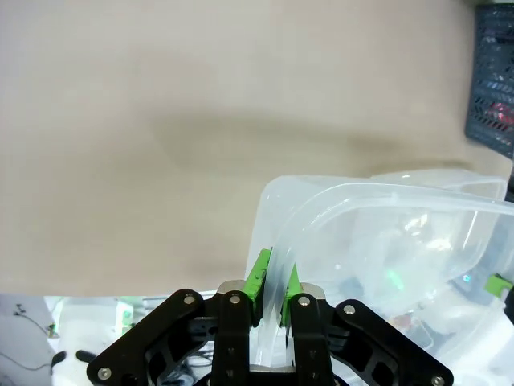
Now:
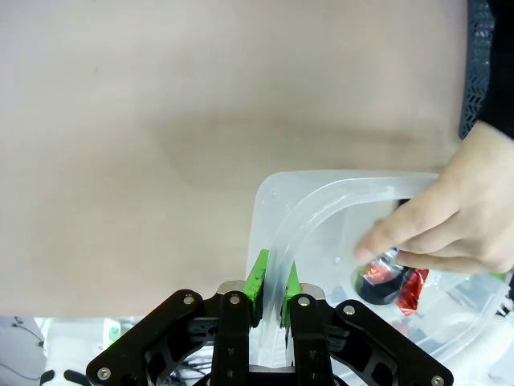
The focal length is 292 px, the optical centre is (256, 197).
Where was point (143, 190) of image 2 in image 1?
[175, 169]
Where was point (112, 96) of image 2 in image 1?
[151, 78]
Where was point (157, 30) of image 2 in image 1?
[197, 21]
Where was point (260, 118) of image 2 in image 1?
[287, 108]
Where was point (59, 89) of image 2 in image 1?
[99, 69]
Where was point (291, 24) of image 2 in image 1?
[317, 24]
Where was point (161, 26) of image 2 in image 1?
[201, 17]
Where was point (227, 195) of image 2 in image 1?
[253, 178]
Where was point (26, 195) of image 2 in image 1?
[57, 170]
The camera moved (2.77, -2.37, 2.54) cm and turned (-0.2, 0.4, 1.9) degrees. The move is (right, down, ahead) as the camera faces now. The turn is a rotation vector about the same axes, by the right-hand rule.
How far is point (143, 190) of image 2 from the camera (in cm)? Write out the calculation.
In image 1: (175, 169)
Lens distortion: too large to triangulate
Estimated depth ~ 31.8 cm
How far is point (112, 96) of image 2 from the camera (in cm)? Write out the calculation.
In image 1: (151, 78)
Lens distortion: too large to triangulate
Estimated depth ~ 26.7 cm
